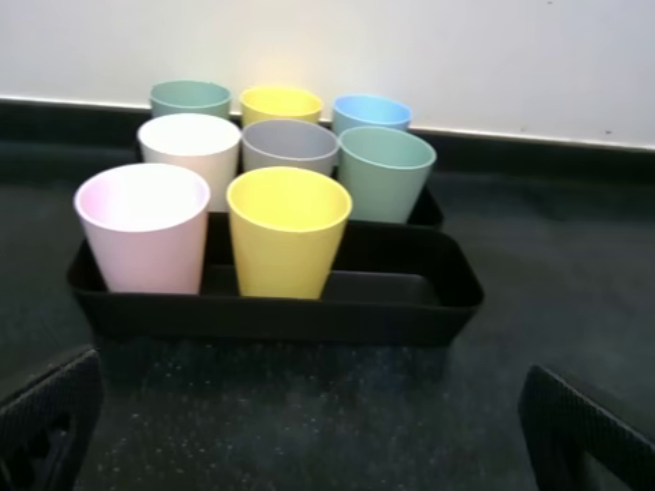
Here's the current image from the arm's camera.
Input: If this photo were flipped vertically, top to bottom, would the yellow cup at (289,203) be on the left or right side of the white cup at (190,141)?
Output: Right.
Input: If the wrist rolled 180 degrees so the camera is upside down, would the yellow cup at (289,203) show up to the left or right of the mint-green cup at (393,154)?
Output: Right.
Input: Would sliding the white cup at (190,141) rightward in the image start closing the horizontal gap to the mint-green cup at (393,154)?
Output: Yes.
